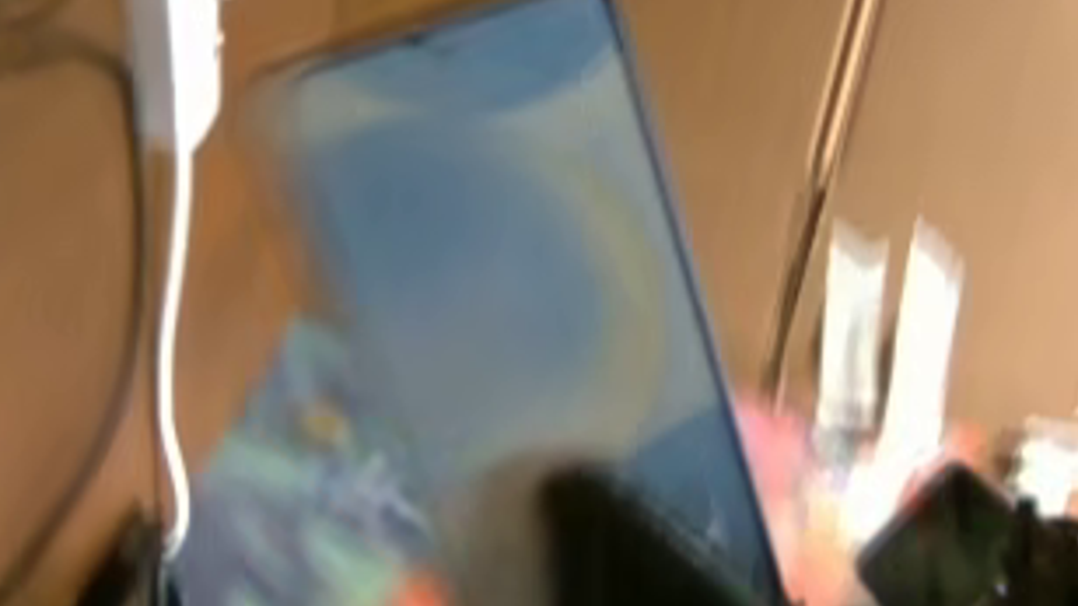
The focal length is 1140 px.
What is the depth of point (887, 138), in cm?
96.1
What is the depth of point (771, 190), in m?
0.989
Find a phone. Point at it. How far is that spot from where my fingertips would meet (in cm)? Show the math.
Where the fingertips would meet: at (461, 556), depth ≈ 9.5 cm
Phone: at (456, 131), depth ≈ 23.1 cm
Forward = object depth − fingertip depth = 23.1 − 9.5 = 13.6 cm
Right of the fingertips ≈ -0.2 cm
Down from the fingertips ≈ -3.8 cm
Distance = √(forward² + right² + down²) = √(13.6² + (-0.2)² + (-3.8)²) = 14.1 cm
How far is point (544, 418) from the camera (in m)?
0.243
